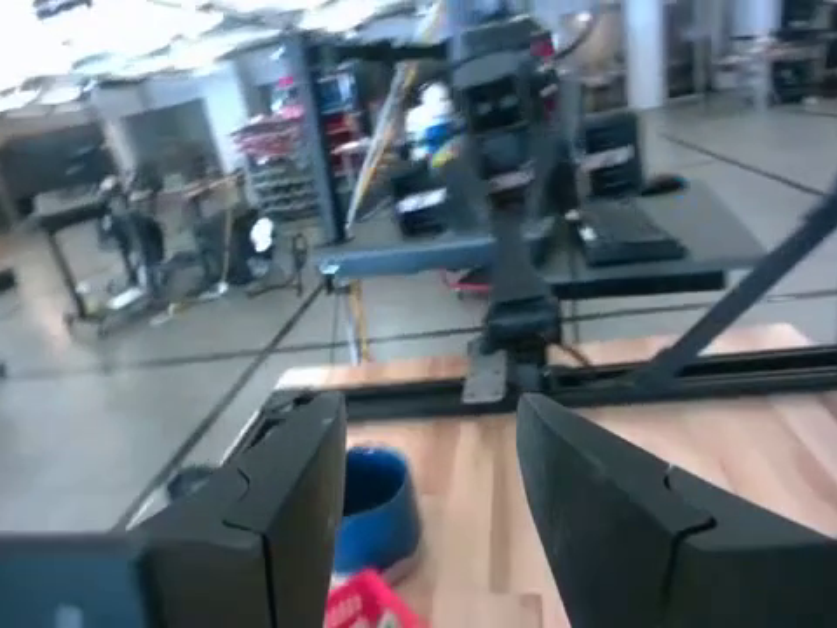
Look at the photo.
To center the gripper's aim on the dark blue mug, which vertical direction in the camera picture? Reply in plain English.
Go down.

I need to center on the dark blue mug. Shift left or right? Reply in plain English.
Left, that's it.

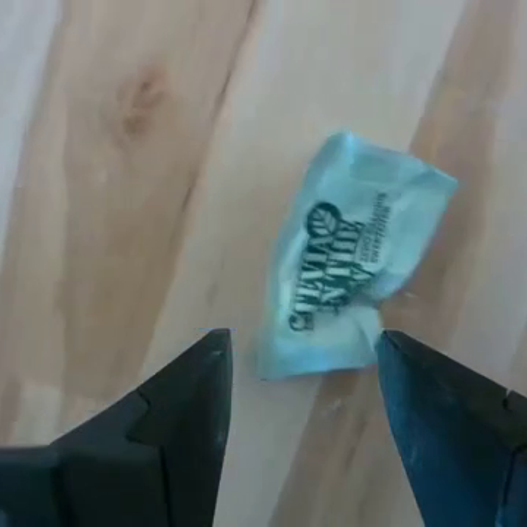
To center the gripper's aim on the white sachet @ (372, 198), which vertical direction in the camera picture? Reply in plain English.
Go up.

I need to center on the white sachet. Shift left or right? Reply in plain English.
Right, that's it.

